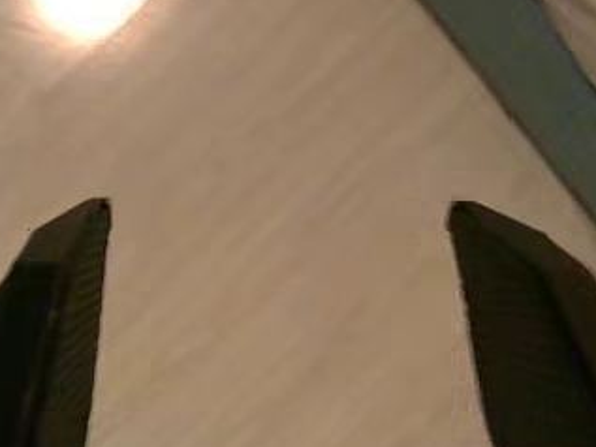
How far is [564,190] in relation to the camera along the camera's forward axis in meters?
0.795

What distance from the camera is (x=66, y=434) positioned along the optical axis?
0.261 feet

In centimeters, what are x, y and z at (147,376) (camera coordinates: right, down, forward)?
(-14.4, 14.4, 73.1)

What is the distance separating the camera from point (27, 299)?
8.1 cm

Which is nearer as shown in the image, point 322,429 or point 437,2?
point 437,2

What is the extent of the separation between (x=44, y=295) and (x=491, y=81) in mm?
657

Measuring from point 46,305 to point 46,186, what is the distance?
573mm

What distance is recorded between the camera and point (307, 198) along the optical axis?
27.66 inches

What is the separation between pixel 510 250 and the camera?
0.097 metres

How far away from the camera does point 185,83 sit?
625mm

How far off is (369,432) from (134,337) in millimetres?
292

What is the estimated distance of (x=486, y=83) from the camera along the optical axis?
713 millimetres

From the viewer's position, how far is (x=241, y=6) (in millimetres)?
614

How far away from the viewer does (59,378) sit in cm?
7.6

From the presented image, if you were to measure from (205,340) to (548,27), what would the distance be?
43.0 centimetres

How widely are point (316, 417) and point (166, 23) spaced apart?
444mm

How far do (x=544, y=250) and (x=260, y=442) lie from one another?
75.1cm

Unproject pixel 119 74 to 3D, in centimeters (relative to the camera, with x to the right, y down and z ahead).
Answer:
(-14.7, -12.3, 60.6)

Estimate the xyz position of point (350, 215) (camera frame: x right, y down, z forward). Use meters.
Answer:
(0.047, -0.009, 0.725)
